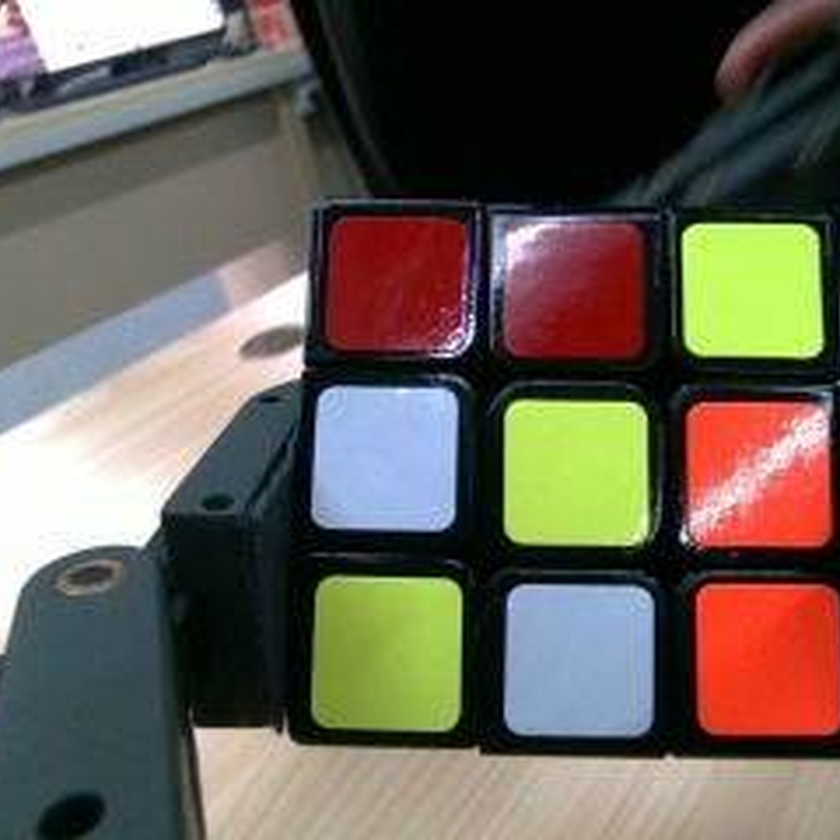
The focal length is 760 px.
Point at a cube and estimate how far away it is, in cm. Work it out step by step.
Position in the image: (579, 477)
Endpoints: (572, 208), (572, 754)
Apparent size = 754 - 208 = 546 px
True size: about 6.0 cm
Depth = focal length * true size / apparent size = 760 * 6.0 / 546 = 8.4 cm
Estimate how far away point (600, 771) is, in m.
0.217
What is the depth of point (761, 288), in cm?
8.6
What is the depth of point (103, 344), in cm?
207.5
